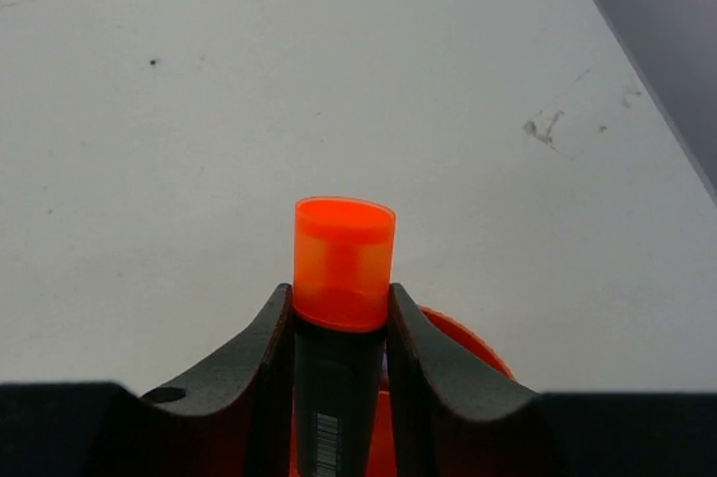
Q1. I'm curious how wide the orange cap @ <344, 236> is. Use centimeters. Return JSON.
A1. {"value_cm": 2.5}

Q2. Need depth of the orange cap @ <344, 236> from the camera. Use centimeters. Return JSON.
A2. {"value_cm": 12.6}

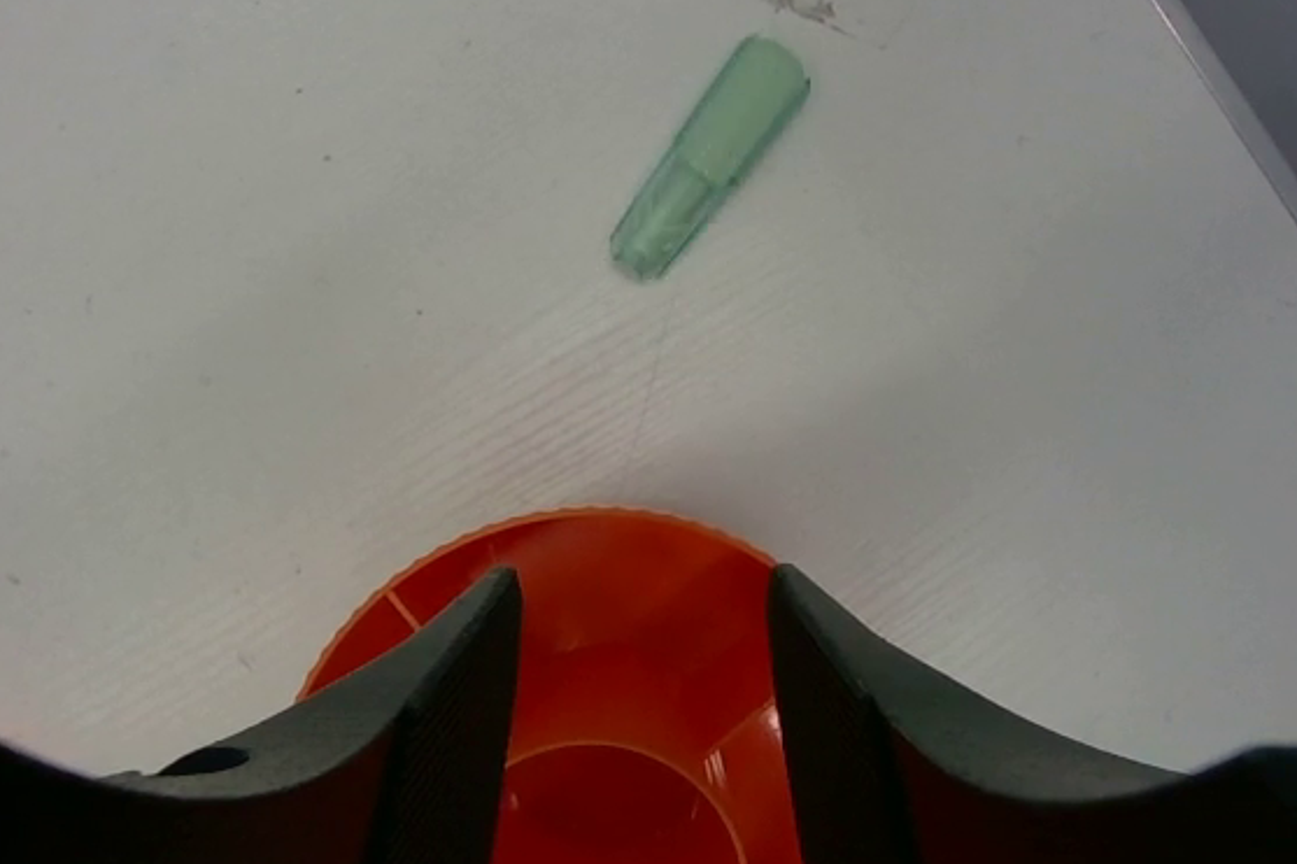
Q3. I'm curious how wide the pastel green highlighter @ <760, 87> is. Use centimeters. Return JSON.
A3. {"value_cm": 2.4}

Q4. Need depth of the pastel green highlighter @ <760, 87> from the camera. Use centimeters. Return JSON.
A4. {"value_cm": 29.9}

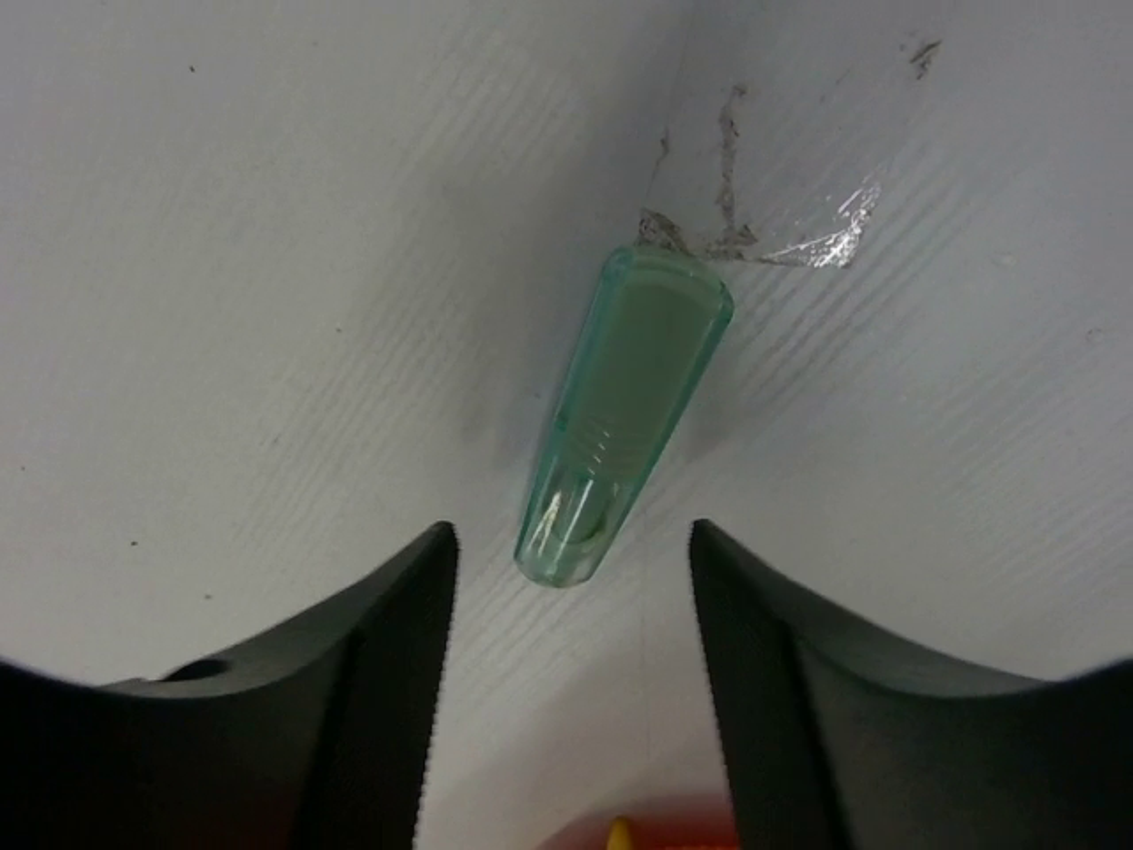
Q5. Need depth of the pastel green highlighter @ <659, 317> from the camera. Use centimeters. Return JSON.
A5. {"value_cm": 13.5}

